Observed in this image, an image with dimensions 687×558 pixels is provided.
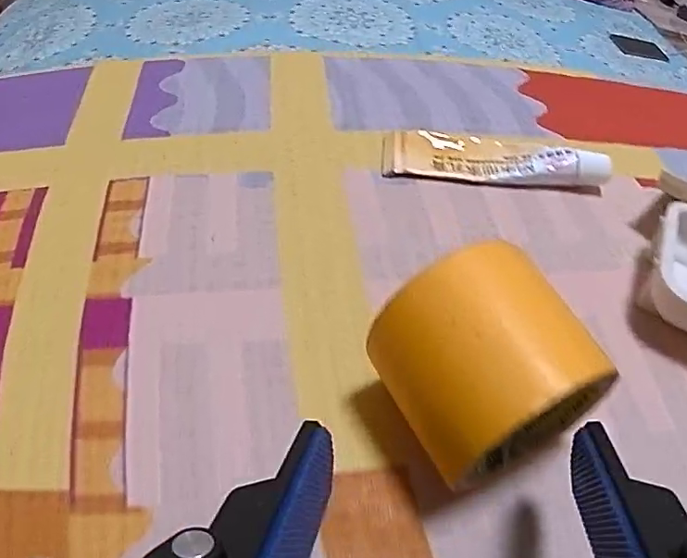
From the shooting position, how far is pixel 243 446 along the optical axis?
0.406 feet

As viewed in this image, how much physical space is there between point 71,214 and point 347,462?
0.115 m

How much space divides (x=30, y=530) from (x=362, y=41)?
0.792 metres

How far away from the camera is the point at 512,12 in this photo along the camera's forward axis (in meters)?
0.963

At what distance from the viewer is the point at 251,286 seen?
6.04 inches

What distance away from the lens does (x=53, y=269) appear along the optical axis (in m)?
0.151

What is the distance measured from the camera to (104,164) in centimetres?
18.2

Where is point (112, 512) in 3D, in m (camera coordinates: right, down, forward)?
(-0.053, 0.050, 0.110)

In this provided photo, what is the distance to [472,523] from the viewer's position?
0.377ft

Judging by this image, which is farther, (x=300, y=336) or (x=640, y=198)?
(x=640, y=198)

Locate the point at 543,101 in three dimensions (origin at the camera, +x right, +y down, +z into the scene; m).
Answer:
(0.087, -0.081, 0.234)

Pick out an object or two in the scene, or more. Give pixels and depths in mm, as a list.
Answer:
- yellow tape roll (489,353): 97 mm
- bright patchwork mat (216,366): 137 mm
- squeezed tube (503,160): 195 mm

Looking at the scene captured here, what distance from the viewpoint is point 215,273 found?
0.155 metres

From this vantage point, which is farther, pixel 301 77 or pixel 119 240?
pixel 301 77

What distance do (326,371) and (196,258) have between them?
2.02 inches

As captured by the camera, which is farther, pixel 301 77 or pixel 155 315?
pixel 301 77

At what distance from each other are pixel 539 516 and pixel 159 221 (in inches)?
5.23

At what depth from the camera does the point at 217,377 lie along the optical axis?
135mm
